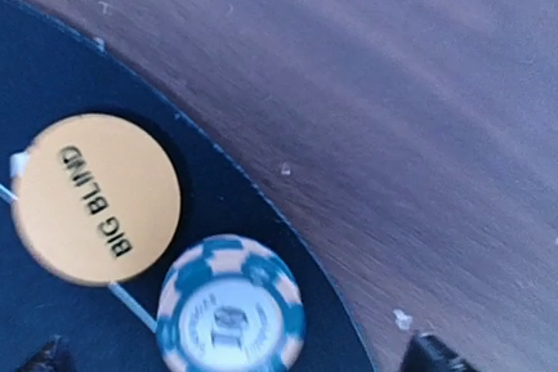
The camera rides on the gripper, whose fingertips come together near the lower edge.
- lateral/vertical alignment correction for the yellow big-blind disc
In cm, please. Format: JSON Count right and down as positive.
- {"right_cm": -4.2, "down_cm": -1.9}
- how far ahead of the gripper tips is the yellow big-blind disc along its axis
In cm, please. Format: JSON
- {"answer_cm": 3.8}
